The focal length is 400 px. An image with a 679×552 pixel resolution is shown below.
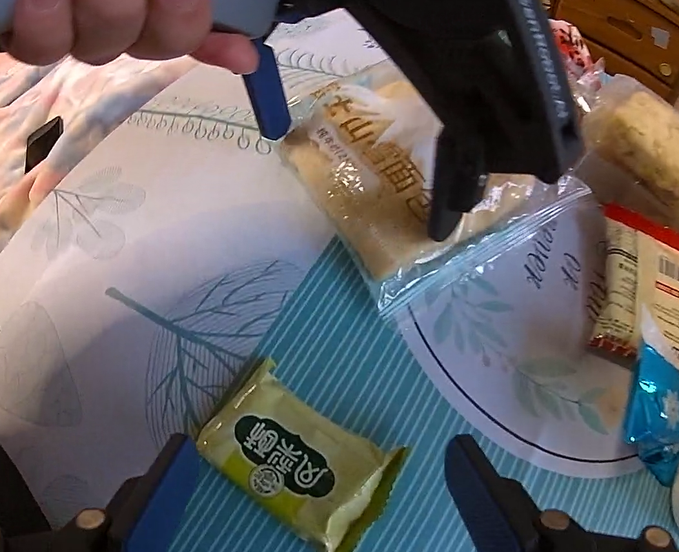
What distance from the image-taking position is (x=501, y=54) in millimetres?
89

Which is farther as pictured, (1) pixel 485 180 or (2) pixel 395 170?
(2) pixel 395 170

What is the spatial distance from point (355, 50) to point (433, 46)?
8.95 inches

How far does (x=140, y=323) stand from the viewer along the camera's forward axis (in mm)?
163

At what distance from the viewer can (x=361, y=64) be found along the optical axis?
0.28 metres

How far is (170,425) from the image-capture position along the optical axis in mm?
138

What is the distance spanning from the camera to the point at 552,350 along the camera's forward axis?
154mm

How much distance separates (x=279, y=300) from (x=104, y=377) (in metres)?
0.09

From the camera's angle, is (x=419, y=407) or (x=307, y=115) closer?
(x=419, y=407)

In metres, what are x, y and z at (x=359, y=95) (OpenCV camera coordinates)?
(0.011, -0.097, 0.197)

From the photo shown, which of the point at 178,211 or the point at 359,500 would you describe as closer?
the point at 359,500

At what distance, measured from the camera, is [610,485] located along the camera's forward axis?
0.396ft

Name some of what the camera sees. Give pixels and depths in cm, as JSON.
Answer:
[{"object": "green snack packet", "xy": [298, 466], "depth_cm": 11.7}]

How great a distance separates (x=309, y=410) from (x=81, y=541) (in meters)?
0.09

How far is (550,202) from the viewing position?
17.7 cm

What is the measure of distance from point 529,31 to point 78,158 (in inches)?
19.14

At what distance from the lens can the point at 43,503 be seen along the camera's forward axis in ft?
0.38

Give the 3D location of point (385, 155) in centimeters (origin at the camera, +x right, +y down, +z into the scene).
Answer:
(2.1, -5.6, 17.6)
